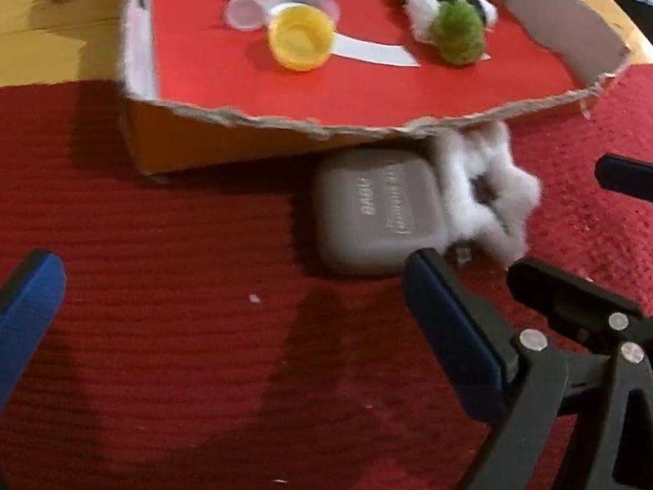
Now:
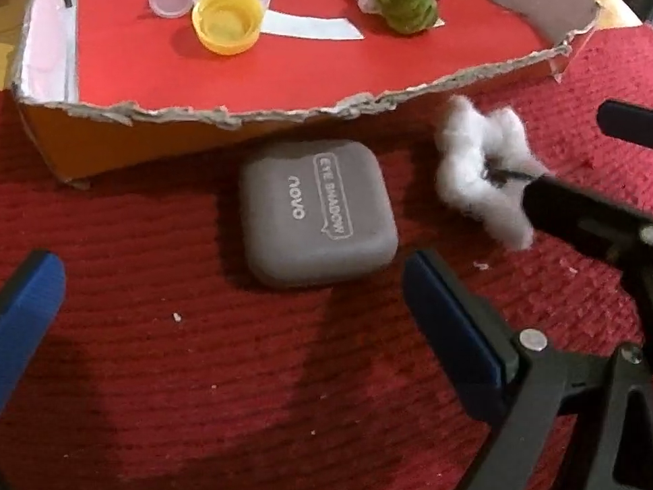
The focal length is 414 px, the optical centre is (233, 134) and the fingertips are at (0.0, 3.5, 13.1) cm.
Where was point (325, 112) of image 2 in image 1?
[398, 131]
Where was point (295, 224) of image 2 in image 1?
[365, 220]
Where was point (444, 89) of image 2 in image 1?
[493, 119]
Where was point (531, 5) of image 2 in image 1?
[567, 46]
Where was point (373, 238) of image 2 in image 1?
[430, 236]
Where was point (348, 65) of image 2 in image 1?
[406, 89]
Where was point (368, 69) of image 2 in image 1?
[424, 94]
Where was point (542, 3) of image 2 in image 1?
[576, 44]
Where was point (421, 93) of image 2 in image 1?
[476, 121]
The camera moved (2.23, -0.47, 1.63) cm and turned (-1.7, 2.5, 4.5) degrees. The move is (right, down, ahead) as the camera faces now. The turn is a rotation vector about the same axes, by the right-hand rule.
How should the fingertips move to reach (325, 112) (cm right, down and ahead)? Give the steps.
In image 1: (398, 131)
Lens distortion: too large to triangulate
Depth by eye: about 11.5 cm
Right of the camera = (x - centre x) * depth / focal length = (325 - 233) * 11.5 / 414 = 2.6 cm
Down from the camera = (y - centre y) * depth / focal length = (112 - 134) * 11.5 / 414 = -0.6 cm
From the fingertips = (right, down, depth) - fingertips = (2.6, -0.6, 11.5) - (0.0, 3.5, 13.1) = (2.6, -4.1, -1.6) cm
Is that point where the fingertips would close? no
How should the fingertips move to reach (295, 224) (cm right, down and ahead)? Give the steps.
In image 1: (365, 220)
Lens distortion: too large to triangulate
Depth by eye: about 11.9 cm
Right of the camera = (x - centre x) * depth / focal length = (295 - 233) * 11.9 / 414 = 1.8 cm
Down from the camera = (y - centre y) * depth / focal length = (224 - 134) * 11.9 / 414 = 2.6 cm
From the fingertips = (right, down, depth) - fingertips = (1.8, 2.6, 11.9) - (0.0, 3.5, 13.1) = (1.8, -0.9, -1.2) cm
Is that point where the fingertips would close? maybe
